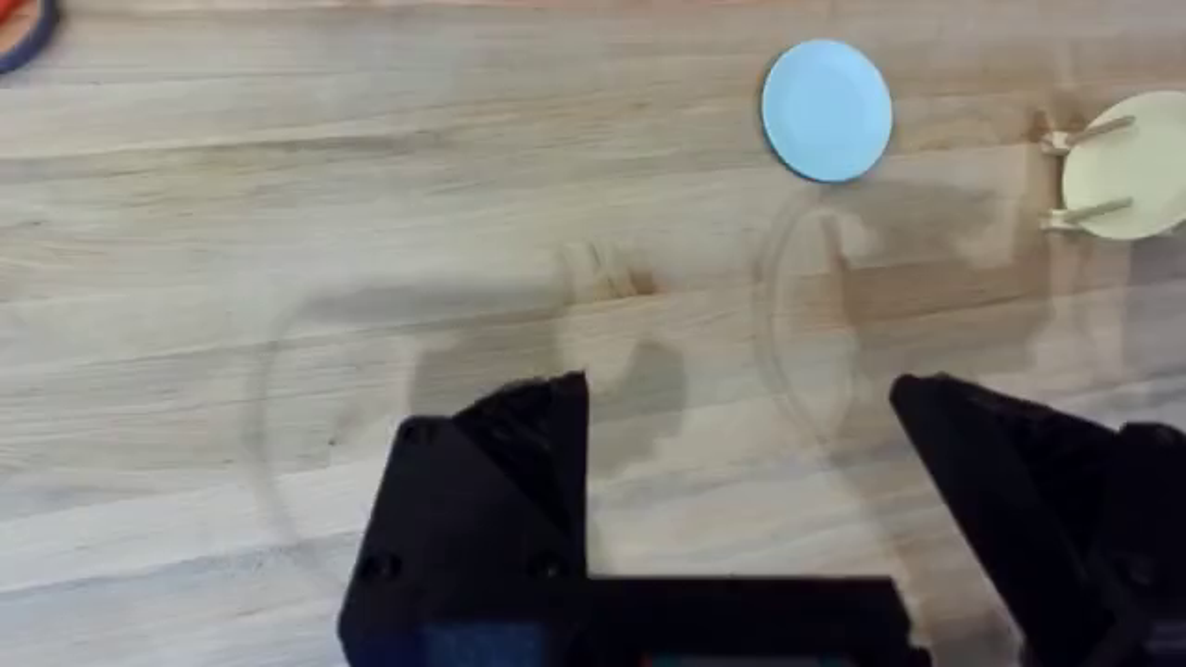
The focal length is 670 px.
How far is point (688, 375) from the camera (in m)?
0.525
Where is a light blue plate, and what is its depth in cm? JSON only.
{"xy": [825, 93], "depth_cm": 54.7}
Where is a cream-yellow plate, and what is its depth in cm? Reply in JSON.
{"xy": [1122, 165], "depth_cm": 54.6}
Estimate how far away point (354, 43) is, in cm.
47.9
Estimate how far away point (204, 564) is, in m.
0.454
